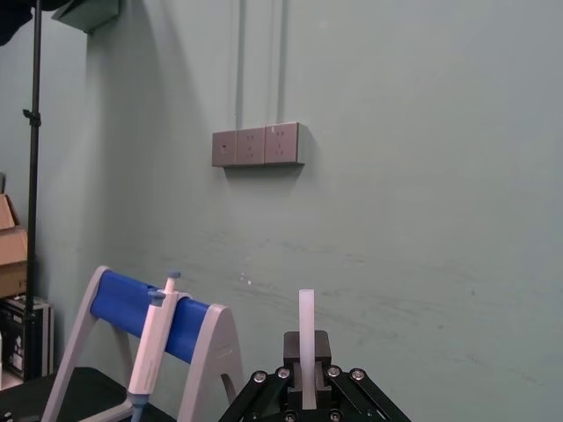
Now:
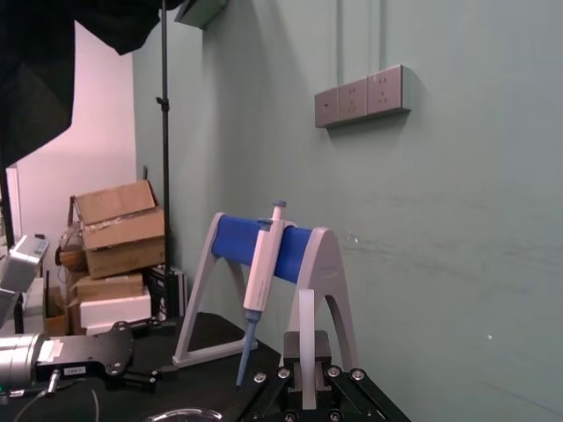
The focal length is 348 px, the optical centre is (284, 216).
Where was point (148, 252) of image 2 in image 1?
[3, 282]
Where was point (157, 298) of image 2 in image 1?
[12, 337]
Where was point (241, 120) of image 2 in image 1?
[130, 143]
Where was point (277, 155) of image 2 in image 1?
[170, 186]
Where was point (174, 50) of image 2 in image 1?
[50, 47]
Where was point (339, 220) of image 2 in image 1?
[232, 261]
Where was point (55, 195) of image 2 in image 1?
out of view
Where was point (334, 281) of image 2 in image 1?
[229, 359]
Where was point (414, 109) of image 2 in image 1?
[308, 163]
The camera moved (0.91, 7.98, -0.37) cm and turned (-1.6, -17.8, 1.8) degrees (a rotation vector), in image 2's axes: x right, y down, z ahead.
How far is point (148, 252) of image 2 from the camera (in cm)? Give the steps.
Match in image 1: (3, 282)
Lens distortion: small
Corrected for the turn = (3, 282) rotated by (1.6, 17.8, -1.8) degrees = (152, 268)
Disparity in y = 268 − 252 = 16 px
Pixels from centre = 268 − 216 = 52 px
Depth = (focal length × move down − pixels from centre × move ahead) / disparity = (348 × 7.98 − 52 × (-0.37)) / 16 = (2777.04 − (-19.24)) / 16 = 2796.28 / 16 = 174.8 cm
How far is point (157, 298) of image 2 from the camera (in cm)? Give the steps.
Match in image 1: (12, 337)
Lens distortion: small
Corrected for the turn = (12, 337) rotated by (1.6, 17.8, -1.8) degrees = (160, 314)
Disparity in y = 314 − 298 = 16 px
Pixels from centre = 314 − 216 = 98 px
Depth = (focal length × move down − pixels from centre × move ahead) / disparity = (348 × 7.98 − 98 × (-0.37)) / 16 = (2777.04 − (-36.26)) / 16 = 2813.3 / 16 = 175.8 cm
